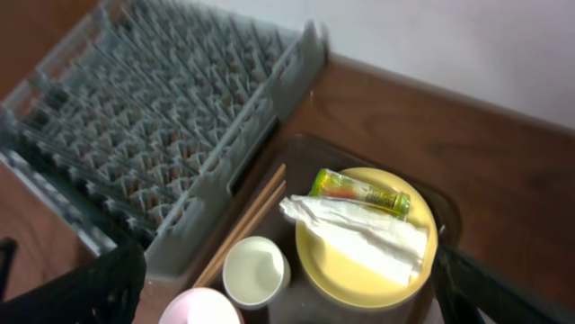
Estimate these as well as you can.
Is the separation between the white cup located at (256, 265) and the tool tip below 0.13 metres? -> No
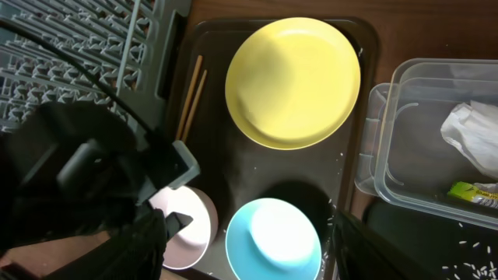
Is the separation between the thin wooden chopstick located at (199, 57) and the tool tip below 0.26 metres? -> No
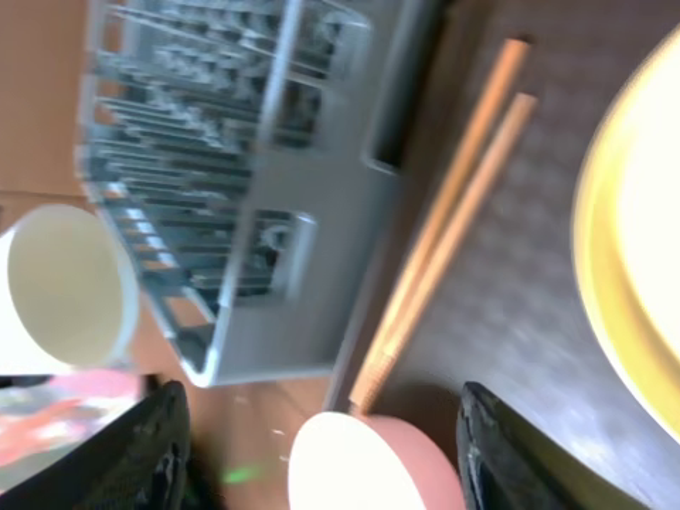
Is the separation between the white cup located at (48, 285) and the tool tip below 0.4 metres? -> Yes
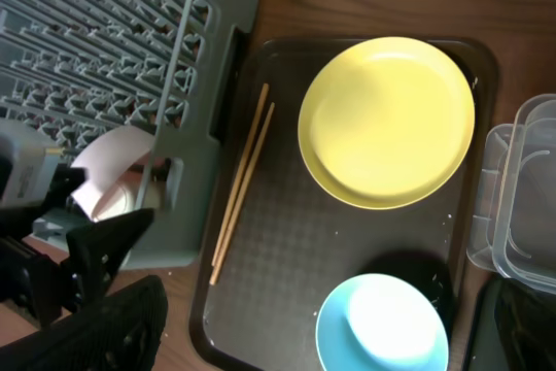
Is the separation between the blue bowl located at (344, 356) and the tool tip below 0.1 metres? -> No
